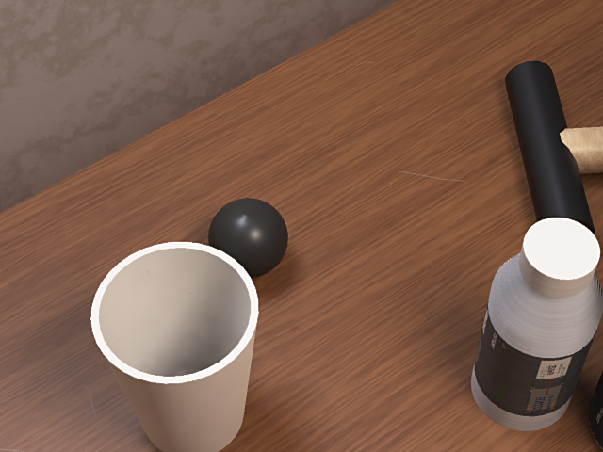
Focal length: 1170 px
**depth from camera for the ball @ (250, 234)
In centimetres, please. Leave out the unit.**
56.2

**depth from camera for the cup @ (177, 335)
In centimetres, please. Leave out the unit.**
53.6

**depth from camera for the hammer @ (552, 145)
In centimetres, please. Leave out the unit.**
60.7

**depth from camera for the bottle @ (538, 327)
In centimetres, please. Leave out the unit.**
47.4

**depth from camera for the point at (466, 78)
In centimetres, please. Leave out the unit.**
67.2

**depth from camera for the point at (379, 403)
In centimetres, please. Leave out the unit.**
54.9

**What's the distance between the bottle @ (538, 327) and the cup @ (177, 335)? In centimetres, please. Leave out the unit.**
16.5

